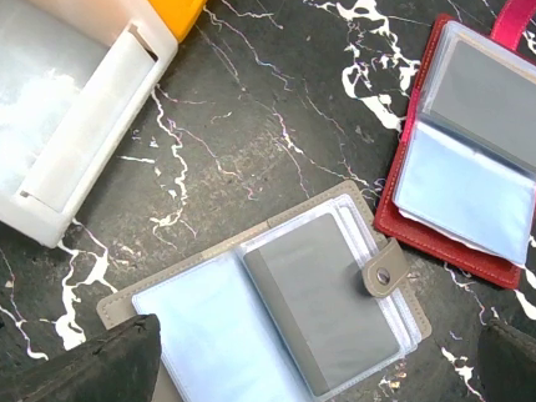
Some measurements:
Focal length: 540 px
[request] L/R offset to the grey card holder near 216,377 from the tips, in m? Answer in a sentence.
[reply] Relative to the jaws, the side-to-side position of the grey card holder near 216,377 is 0.050 metres left.
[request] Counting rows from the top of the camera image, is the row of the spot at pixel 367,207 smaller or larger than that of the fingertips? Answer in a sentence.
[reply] The row number is smaller for the spot at pixel 367,207.
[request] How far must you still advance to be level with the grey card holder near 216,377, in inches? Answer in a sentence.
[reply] The approach depth from the fingertips to the grey card holder near 216,377 is about 1.7 inches.
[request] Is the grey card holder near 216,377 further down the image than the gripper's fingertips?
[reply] Yes.
